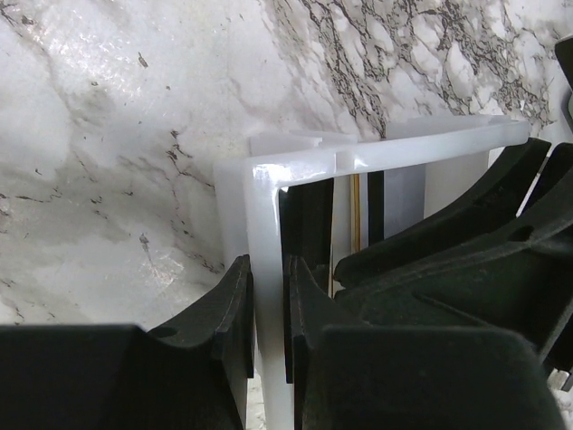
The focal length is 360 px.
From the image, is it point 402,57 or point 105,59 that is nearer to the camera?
point 105,59

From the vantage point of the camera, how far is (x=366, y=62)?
0.208 meters

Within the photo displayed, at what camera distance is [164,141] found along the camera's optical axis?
16.7 cm

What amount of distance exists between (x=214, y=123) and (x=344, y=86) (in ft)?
0.264

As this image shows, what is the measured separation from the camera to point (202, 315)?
8.5 cm

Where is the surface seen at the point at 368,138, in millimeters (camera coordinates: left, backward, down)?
(-52, -222, -48)

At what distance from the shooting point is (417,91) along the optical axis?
0.232 metres

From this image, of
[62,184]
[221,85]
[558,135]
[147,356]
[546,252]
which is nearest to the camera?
[147,356]

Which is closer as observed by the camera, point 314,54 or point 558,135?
point 314,54

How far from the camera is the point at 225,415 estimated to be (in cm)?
7.2

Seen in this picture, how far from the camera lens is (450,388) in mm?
30

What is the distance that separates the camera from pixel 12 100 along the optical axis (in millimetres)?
137

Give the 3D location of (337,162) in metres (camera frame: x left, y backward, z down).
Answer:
(-0.017, -0.121, -0.018)

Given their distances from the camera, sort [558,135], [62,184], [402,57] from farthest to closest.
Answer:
[558,135], [402,57], [62,184]

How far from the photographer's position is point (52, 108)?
5.66 inches

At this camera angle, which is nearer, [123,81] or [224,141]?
[123,81]

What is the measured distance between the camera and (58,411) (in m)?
0.029

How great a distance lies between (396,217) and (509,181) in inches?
2.95

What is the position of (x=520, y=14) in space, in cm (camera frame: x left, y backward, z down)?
(-17.3, -26.0, -14.8)

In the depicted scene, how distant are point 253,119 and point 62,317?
133mm

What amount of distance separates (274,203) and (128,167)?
86 millimetres

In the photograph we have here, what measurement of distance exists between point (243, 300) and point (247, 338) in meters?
0.012

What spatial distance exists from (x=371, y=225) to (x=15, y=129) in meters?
0.182
